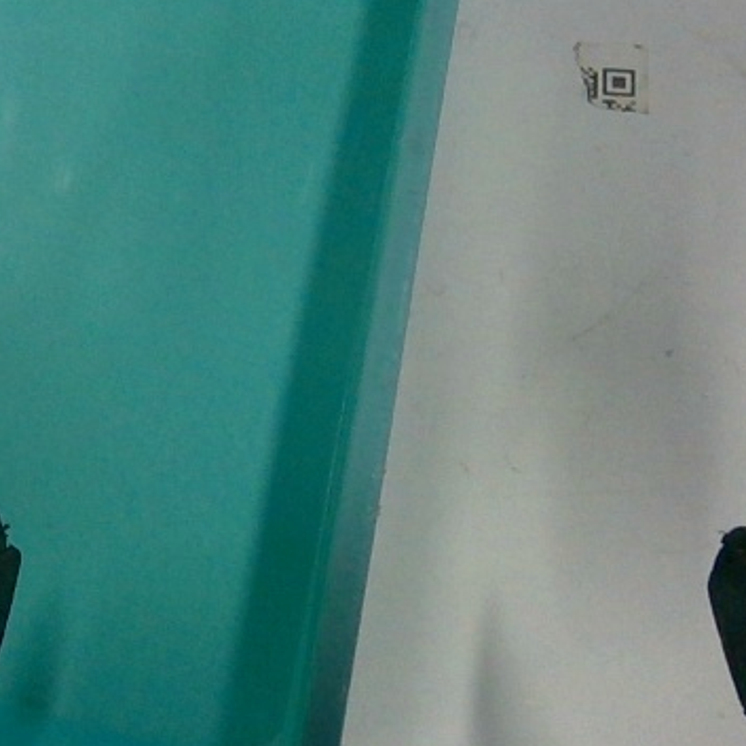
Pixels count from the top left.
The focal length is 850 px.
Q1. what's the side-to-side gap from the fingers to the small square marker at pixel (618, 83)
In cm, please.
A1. right 7.3

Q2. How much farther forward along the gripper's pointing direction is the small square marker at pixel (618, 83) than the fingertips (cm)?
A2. 14.0

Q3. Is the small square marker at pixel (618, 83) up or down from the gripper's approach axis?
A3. up

